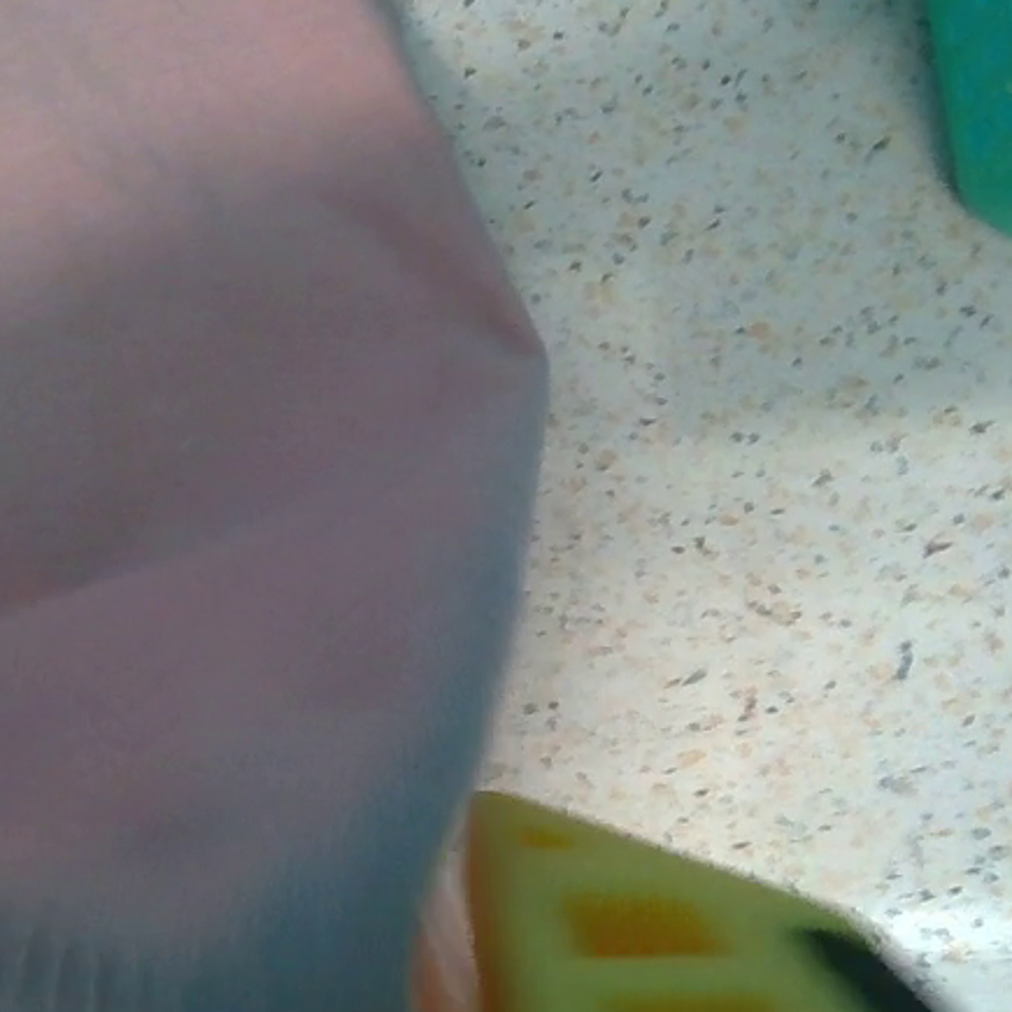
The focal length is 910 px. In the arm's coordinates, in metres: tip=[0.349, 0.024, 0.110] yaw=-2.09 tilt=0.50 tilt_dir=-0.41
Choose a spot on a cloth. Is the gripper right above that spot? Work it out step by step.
Cloth: at (84, 359)
Spot straight below the gripper: (413, 685)
Offset right in the image ≈ -0.070 m
Offset up in the image ≈ 0.070 m
Image right, in the arm's axes = (cos(yaw), sin(yaw)) = (cos(-2.09), sin(-2.09)) = (-0.496, -0.868)
Image up, in the arm's axes = (-sin(yaw), cos(yaw)) = (0.868, -0.496)
Move = offset right · image right + offset up · image up = -0.070 · (-0.496, -0.868) + 0.070 · (0.868, -0.496) = (0.095, 0.026) m
Target = tip + move = (0.349, 0.024) + (0.095, 0.026) = (0.444, 0.050) m
Distance to move = √(0.095² + 0.026²) = 0.098 m
Lined up (within 0.02 m)? 0.098 ≥ 0.02, so no
